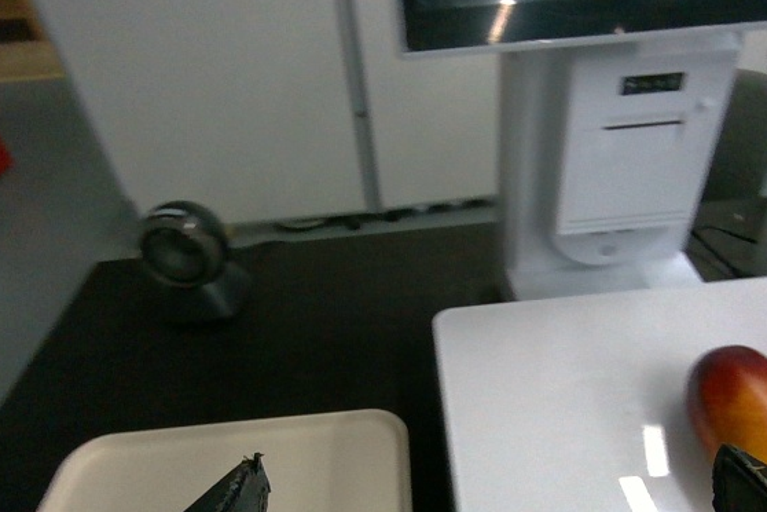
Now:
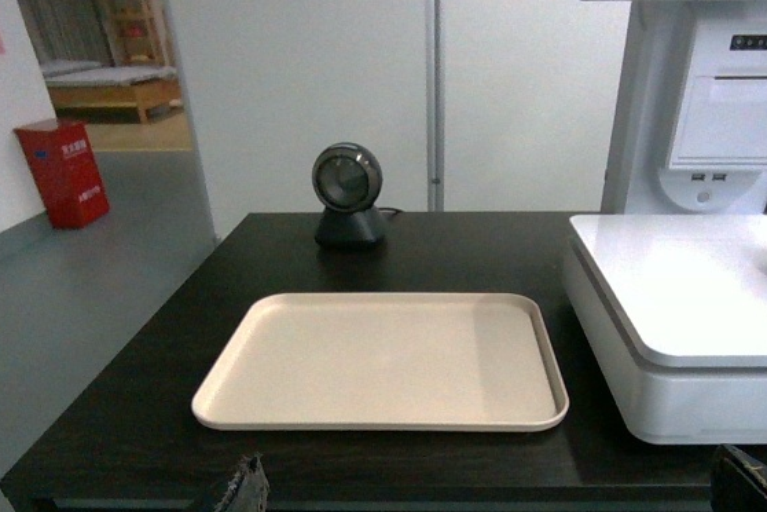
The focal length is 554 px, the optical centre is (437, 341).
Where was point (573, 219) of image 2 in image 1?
[441, 317]
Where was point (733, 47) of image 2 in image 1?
[624, 92]
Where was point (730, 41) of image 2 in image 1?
[620, 85]
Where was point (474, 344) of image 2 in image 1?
[326, 503]
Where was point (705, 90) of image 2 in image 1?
[594, 143]
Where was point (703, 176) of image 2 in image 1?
[603, 233]
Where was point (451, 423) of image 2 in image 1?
out of view
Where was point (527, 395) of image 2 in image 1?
out of view
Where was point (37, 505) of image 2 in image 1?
out of view
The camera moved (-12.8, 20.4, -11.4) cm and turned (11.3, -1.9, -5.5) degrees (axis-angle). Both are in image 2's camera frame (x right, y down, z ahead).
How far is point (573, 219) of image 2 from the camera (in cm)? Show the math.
In image 1: (441, 317)
Lens distortion: small
Without the rotation = (441, 317) rotated by (-11.3, 1.9, 5.5) degrees = (457, 428)
Shift in y = 428 - 219 = 209 px
Pixels from centre = 428 - 341 = 87 px
Depth = (focal length * move down - pixels from centre * move ahead) / shift = (554 * 20.4 - 87 * (-11.4)) / 209 = (11301.6 - (-991.8)) / 209 = 12293.4 / 209 = 58.8 cm
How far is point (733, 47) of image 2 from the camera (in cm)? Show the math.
In image 1: (624, 92)
Lens distortion: small
Without the rotation = (624, 92) rotated by (-11.3, 1.9, 5.5) degrees = (649, 230)
Shift in y = 230 - 47 = 183 px
Pixels from centre = 230 - 341 = -111 px
Depth = (focal length * move down - pixels from centre * move ahead) / shift = (554 * 20.4 - (-111) * (-11.4)) / 183 = (11301.6 - 1265.4) / 183 = 10036.2 / 183 = 54.8 cm
